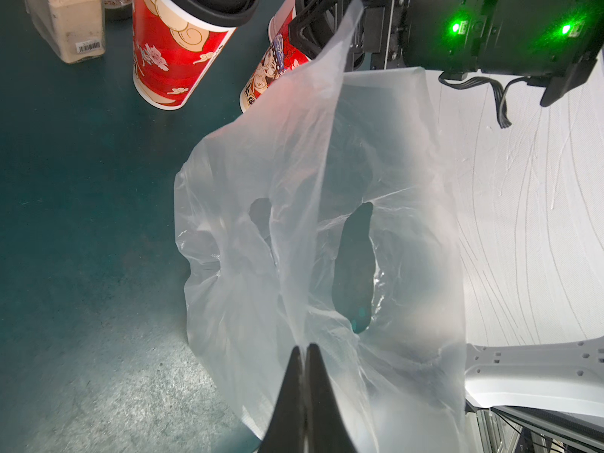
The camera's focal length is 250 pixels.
distance from camera to the surface at x=479, y=358 (millimetres) = 355
the surface at x=58, y=285 to the surface at x=304, y=18 straight line (millimetres) = 299
farthest of the surface at x=100, y=291 and the surface at x=477, y=124 = surface at x=477, y=124
measured distance the surface at x=100, y=291 to the surface at x=479, y=358 (millimetres) = 471
distance from camera to the surface at x=58, y=285 (millimetres) = 232
depth reading for the surface at x=530, y=248 (millimetres) = 531
viewer distance to the surface at x=304, y=18 (millimetres) = 185
